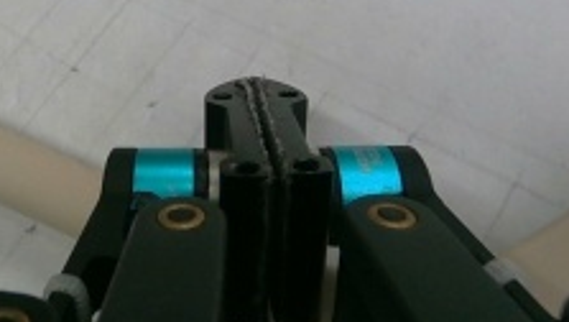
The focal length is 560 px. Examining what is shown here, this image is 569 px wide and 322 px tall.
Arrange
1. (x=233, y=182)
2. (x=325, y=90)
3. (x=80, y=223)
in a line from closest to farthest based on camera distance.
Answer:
(x=233, y=182)
(x=80, y=223)
(x=325, y=90)

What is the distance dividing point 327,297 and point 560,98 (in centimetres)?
6.2

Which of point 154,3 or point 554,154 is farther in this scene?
point 154,3

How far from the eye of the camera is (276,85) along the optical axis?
3.89 inches

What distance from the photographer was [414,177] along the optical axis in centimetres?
8.1

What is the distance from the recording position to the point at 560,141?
0.110 metres

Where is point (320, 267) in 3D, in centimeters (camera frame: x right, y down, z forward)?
(0.4, 1.4, 7.8)

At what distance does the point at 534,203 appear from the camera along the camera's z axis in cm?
10.7

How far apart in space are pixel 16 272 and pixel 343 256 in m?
0.073

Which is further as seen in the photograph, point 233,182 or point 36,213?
point 36,213

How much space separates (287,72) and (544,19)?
53mm

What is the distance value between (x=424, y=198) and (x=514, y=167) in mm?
37

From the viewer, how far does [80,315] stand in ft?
0.208

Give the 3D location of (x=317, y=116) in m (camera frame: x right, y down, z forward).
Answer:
(0.006, -0.009, 0.118)

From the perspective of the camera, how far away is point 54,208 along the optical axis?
104mm

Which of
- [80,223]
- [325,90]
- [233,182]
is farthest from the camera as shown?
[325,90]

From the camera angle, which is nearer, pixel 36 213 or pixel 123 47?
pixel 36 213

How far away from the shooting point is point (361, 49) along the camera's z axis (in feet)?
0.401

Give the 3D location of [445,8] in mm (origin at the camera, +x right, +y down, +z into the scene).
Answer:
(34, -33, 123)

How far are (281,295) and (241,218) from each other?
13 mm

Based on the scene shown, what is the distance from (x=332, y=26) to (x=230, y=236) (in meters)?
0.067

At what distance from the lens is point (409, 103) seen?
0.382 ft

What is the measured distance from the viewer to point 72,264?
2.75 inches
